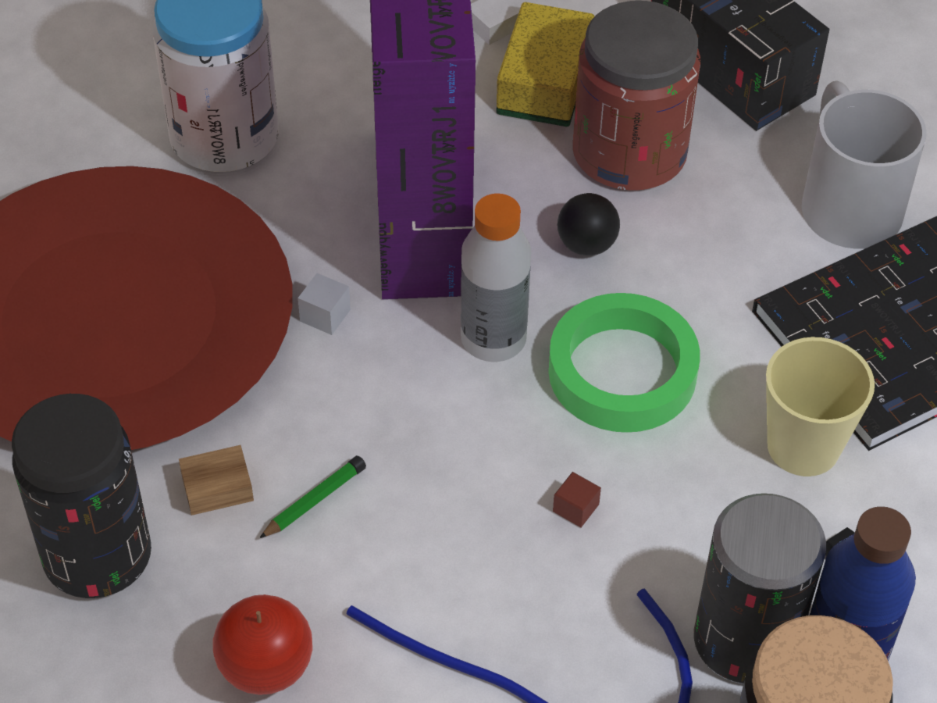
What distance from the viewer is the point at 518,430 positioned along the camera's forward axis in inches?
53.10

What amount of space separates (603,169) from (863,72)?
0.248m

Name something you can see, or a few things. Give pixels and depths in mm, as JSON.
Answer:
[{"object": "sponge", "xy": [542, 65], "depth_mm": 1509}, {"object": "cup", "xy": [814, 393], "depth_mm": 1335}]

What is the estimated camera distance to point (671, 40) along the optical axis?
1.411 meters

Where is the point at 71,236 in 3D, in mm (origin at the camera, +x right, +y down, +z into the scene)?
(-289, -84, 1445)

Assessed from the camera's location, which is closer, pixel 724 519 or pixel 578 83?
pixel 724 519

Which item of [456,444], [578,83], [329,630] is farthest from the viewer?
[578,83]

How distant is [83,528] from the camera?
119.5 centimetres

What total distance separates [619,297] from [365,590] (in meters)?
0.283

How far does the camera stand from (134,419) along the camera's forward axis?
1.337 meters

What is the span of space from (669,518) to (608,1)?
1.634 ft

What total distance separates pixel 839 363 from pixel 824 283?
11.6 cm

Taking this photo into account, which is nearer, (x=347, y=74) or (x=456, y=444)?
(x=456, y=444)

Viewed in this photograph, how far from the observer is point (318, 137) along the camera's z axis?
1515mm

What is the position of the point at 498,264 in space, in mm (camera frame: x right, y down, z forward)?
(20, -57, 1306)

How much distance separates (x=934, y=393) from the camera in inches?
53.25

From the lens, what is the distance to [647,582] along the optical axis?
1.276 meters

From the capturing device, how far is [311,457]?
1.333m
